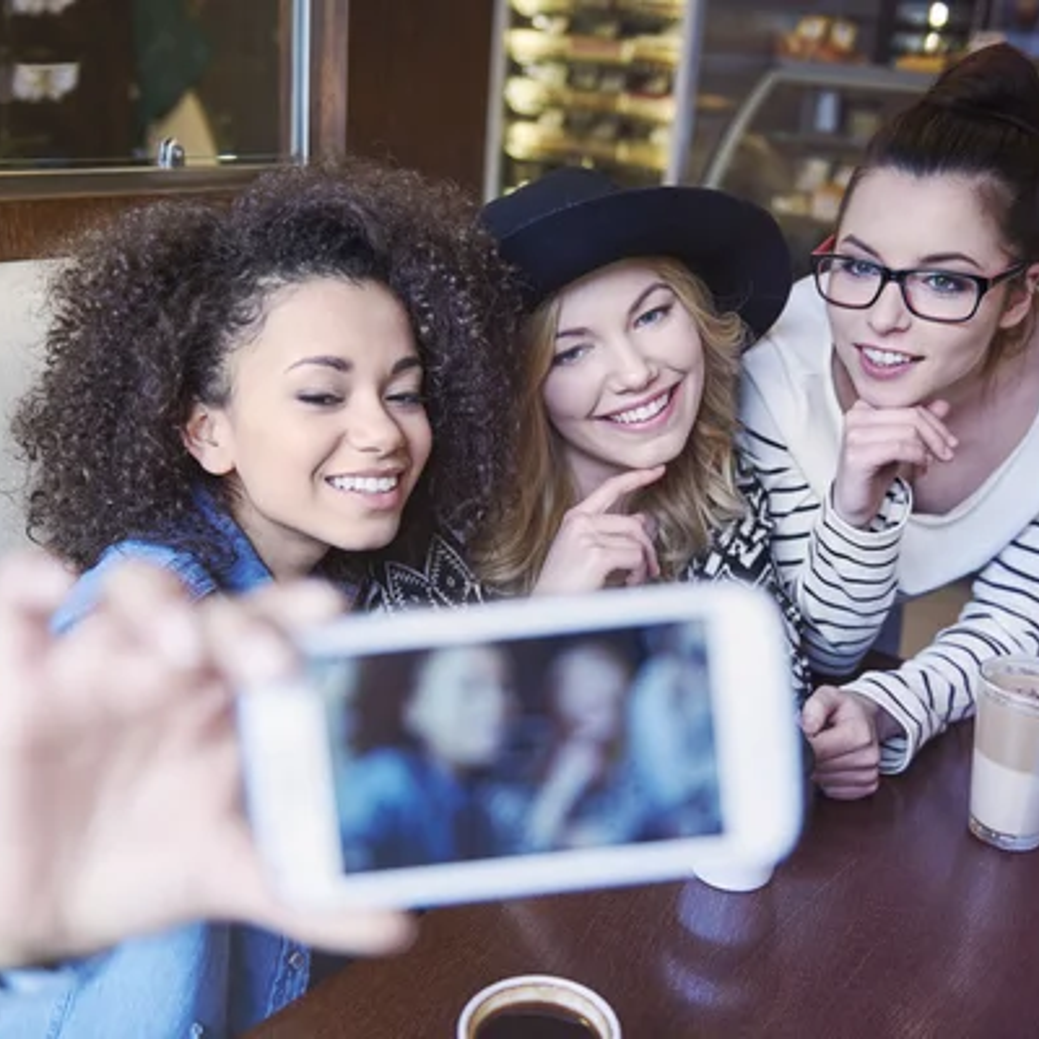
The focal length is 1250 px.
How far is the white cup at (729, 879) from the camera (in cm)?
85.5
